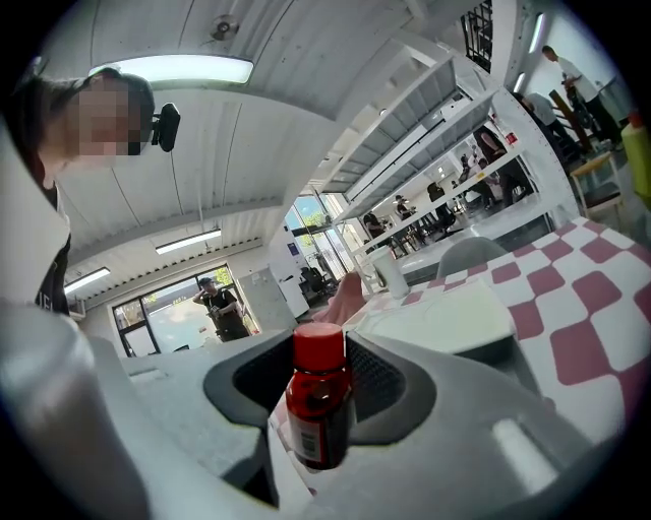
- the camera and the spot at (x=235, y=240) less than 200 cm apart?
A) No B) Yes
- A
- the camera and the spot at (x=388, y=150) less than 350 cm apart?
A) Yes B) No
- A
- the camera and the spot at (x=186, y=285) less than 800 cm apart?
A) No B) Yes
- B
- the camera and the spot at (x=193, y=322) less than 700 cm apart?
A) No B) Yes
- B
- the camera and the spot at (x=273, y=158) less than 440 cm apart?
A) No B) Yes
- B
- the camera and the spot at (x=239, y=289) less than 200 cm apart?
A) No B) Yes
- A
